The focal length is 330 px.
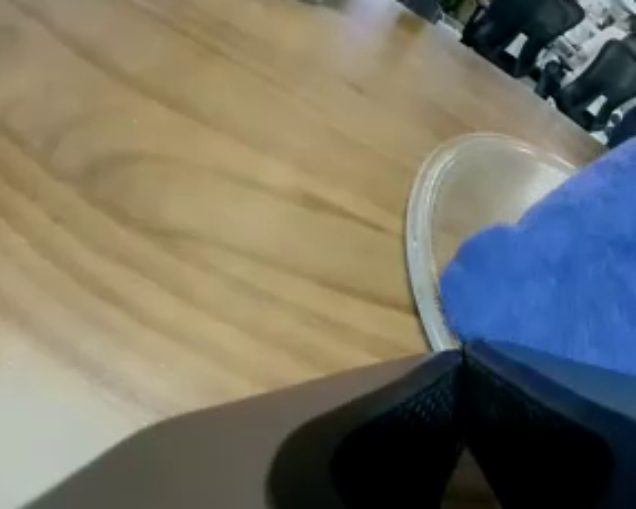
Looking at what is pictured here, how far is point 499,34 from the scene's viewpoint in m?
1.57

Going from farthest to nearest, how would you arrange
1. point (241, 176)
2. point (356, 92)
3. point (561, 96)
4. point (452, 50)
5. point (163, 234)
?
1. point (561, 96)
2. point (452, 50)
3. point (356, 92)
4. point (241, 176)
5. point (163, 234)

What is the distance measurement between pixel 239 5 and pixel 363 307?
227mm

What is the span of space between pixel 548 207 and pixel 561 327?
45 mm

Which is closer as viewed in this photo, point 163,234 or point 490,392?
point 490,392

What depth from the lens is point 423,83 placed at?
0.24 meters

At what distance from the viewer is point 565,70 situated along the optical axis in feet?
5.59

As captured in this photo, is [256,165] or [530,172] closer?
[256,165]

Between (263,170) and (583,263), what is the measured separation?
0.426 ft

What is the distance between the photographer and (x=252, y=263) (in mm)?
121

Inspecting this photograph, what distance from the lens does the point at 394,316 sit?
0.408ft

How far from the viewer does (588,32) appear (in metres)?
1.78

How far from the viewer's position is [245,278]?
0.386ft

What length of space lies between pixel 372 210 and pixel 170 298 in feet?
0.29

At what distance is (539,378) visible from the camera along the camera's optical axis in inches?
2.81

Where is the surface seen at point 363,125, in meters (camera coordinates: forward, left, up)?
(0.184, -0.023, 0.073)

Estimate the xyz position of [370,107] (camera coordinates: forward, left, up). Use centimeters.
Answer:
(19.6, -2.8, 9.0)

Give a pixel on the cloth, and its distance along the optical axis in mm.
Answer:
[619, 254], 83 mm
